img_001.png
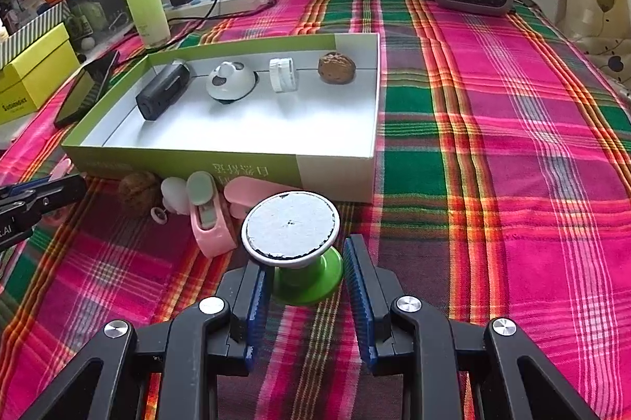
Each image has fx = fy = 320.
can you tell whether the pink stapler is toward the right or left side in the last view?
Left
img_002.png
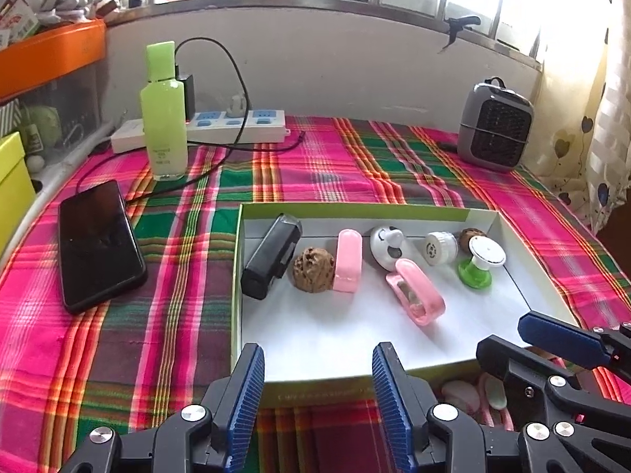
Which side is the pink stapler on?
Right
